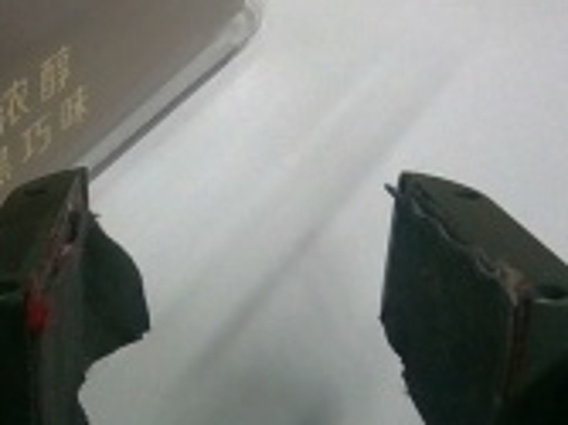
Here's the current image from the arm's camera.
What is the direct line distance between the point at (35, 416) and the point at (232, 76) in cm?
10.9 cm
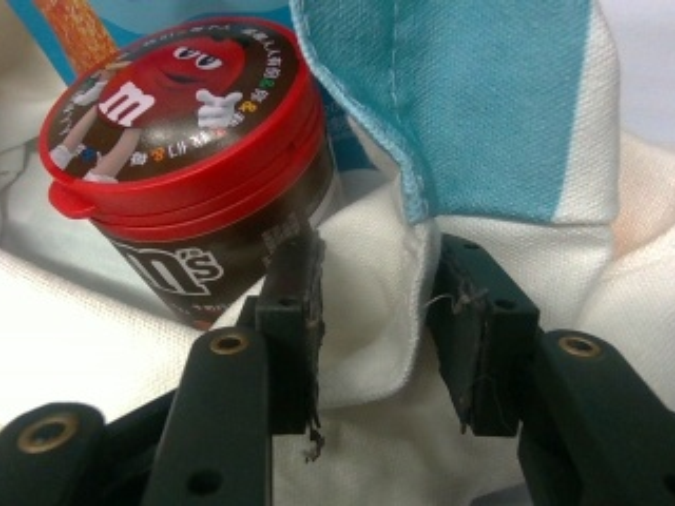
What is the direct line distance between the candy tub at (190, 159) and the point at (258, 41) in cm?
3.8 cm
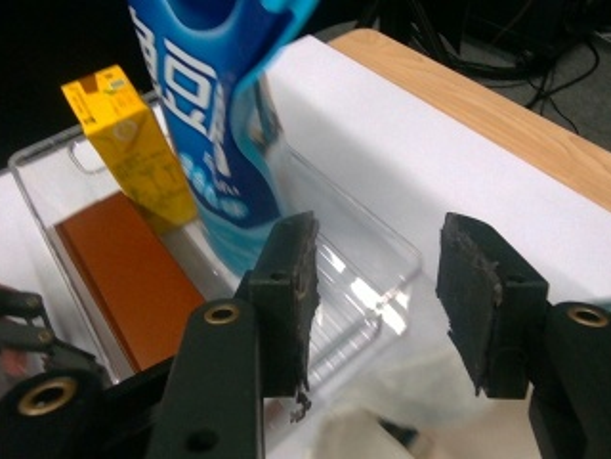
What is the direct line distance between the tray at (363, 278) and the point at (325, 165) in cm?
12.5 cm
